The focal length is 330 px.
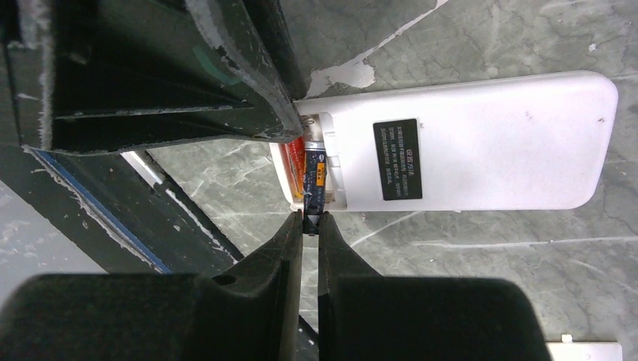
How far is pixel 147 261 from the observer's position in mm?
239

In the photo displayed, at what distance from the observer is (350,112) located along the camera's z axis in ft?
0.433

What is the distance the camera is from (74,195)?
8.61 inches

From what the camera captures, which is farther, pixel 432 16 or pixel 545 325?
pixel 545 325

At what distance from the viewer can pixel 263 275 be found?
3.05 inches

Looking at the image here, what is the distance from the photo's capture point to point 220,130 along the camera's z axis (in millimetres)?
114

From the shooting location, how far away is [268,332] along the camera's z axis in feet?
0.181

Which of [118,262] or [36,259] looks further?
[36,259]

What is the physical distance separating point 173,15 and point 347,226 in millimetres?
140

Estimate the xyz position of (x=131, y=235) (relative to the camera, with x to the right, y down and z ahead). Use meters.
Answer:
(-0.139, 0.041, 0.233)

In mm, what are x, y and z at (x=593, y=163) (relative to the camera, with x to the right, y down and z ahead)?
(98, -6, 118)

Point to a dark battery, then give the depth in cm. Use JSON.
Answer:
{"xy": [315, 179], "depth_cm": 14.3}

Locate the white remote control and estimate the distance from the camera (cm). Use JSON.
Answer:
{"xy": [481, 144], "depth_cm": 12.4}

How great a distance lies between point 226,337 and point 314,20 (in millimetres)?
127

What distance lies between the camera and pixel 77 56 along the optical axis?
0.070 meters

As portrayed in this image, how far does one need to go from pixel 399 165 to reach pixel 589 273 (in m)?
0.117

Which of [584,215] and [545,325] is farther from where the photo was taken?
[545,325]

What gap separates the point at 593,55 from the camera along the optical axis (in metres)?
0.117

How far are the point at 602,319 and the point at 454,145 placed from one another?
0.461ft
